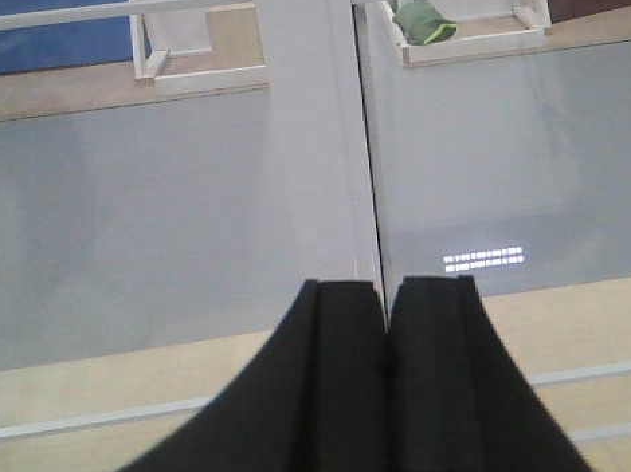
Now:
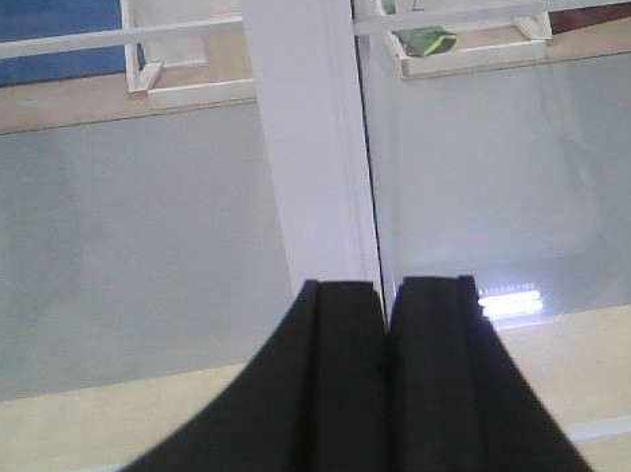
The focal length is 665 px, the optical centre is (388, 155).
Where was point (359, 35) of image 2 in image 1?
[355, 4]
